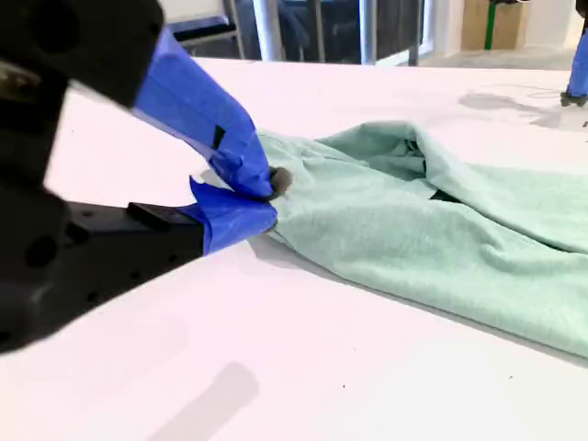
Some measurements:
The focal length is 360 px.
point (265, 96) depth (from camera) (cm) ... 41.1
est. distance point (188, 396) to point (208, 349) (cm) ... 1.6
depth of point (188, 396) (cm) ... 10.0
